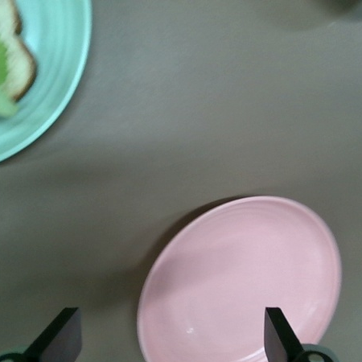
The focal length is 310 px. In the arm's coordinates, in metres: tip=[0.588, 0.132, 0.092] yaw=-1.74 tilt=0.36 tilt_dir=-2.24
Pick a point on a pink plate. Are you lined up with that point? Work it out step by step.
Pink plate: at (243, 288)
Spot straight below the gripper: (142, 244)
Error right in the picture: about 0.092 m
Error up in the picture: about -0.059 m
Picture right, in the arm's axes = (cos(yaw), sin(yaw)) = (cos(-1.74), sin(-1.74)) = (-0.168, -0.986)
Picture up, in the arm's axes = (-sin(yaw), cos(yaw)) = (0.986, -0.168)
Move = error right * picture right + error up * picture up = 0.092 * (-0.168, -0.986) + (-0.059) * (0.986, -0.168) = (-0.074, -0.081) m
Goal = tip + move = (0.588, 0.132) + (-0.074, -0.081) = (0.514, 0.051) m
Length of the move = sqrt((-0.074)^2 + (-0.081)^2) = 0.110 m
Lined up (within 0.02 m)? 0.110 >= 0.02, so no
